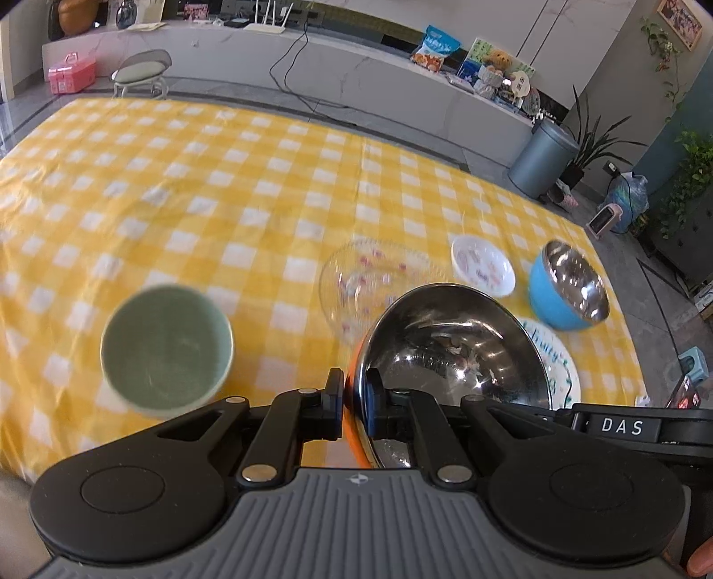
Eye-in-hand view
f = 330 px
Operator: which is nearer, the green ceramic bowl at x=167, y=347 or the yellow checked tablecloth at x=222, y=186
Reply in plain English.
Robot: Checking the green ceramic bowl at x=167, y=347 against the yellow checked tablecloth at x=222, y=186, the one with less depth is the green ceramic bowl.
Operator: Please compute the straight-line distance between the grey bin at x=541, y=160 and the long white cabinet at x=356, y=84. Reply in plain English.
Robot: The estimated distance from the long white cabinet at x=356, y=84 to the grey bin at x=541, y=160 is 99.8 centimetres.
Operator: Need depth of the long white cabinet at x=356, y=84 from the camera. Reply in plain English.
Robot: The long white cabinet at x=356, y=84 has a depth from the camera of 138.4 centimetres.
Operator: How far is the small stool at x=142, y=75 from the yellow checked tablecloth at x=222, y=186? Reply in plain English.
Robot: The distance of the small stool at x=142, y=75 from the yellow checked tablecloth at x=222, y=186 is about 123.3 centimetres.
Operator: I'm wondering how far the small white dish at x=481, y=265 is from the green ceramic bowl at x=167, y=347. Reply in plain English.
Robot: Taking depth into account, the green ceramic bowl at x=167, y=347 and the small white dish at x=481, y=265 are 36.6 centimetres apart.
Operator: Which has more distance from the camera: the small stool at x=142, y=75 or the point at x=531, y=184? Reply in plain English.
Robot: Of the point at x=531, y=184 and the small stool at x=142, y=75, the one with the larger depth is the point at x=531, y=184.
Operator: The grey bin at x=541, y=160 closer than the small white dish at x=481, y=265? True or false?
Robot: false
